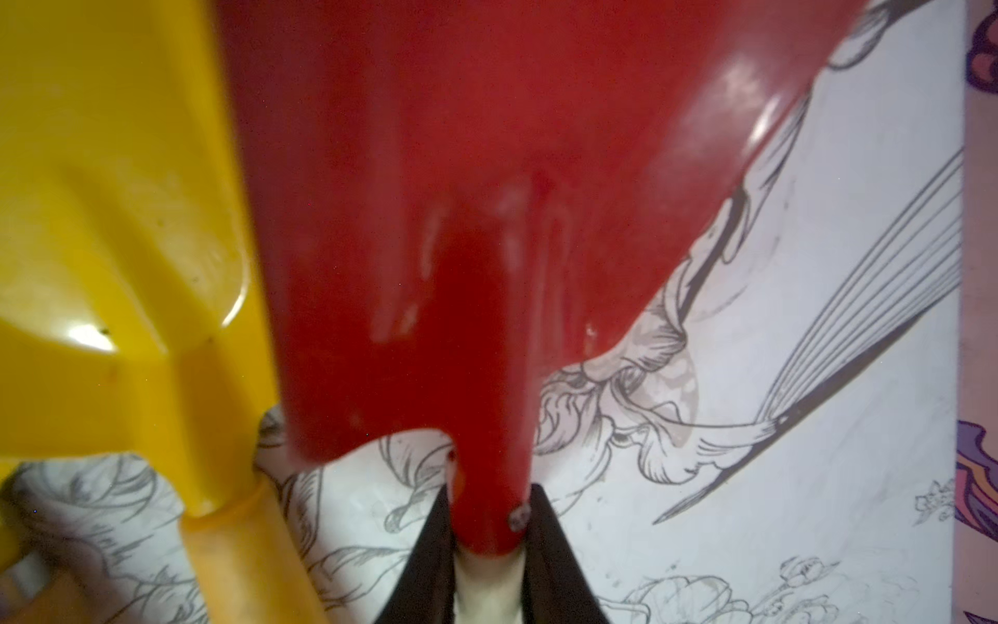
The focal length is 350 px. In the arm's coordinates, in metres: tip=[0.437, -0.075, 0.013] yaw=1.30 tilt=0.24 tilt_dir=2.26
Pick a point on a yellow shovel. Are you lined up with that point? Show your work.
Yellow shovel: pixel (136, 352)
Going straight down, the gripper lands at: (493, 506)
Offset right in the image ≈ -0.071 m
Offset up in the image ≈ 0.048 m
Image right, in the arm's axes = (cos(yaw), sin(yaw)) = (cos(1.30), sin(1.30)) = (0.267, 0.964)
Image up, in the arm's axes = (-sin(yaw), cos(yaw)) = (-0.964, 0.267)
Move = offset right × image right + offset up × image up = -0.071 × (0.267, 0.964) + 0.048 × (-0.964, 0.267) = (-0.065, -0.056) m
New position = tip + move = (0.437, -0.075) + (-0.065, -0.056) = (0.372, -0.131) m
Length of the move = √((-0.065)² + (-0.056)²) = 0.086 m
Lined up (within 0.02 m)? 0.086 ≥ 0.02, so no
